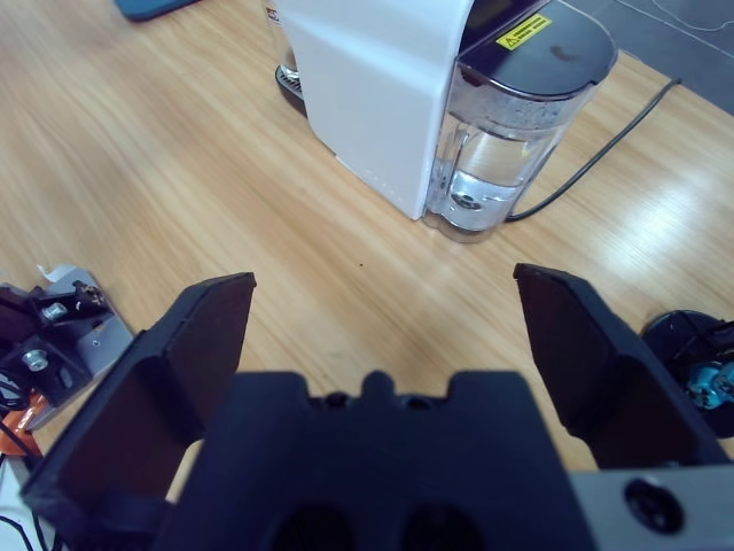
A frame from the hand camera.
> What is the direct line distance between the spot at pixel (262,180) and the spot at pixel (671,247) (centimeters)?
43.6 centimeters
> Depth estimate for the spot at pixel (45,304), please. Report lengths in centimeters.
27.7 centimeters
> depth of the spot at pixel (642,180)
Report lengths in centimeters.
37.7 centimeters
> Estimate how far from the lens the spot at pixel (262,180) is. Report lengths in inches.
14.8 inches
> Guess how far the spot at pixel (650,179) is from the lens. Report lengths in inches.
14.9 inches
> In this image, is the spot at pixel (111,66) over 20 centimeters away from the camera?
yes
